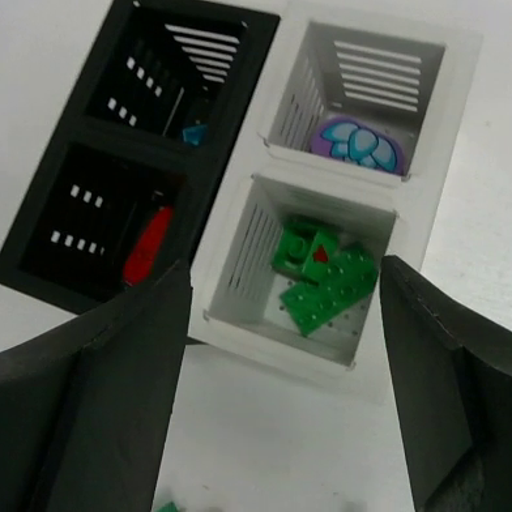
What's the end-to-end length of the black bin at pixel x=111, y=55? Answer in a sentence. The estimated length of the black bin at pixel x=111, y=55 is 18.6 centimetres.
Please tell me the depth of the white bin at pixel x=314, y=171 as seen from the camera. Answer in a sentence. By my estimate, the white bin at pixel x=314, y=171 is 25.7 centimetres from the camera.
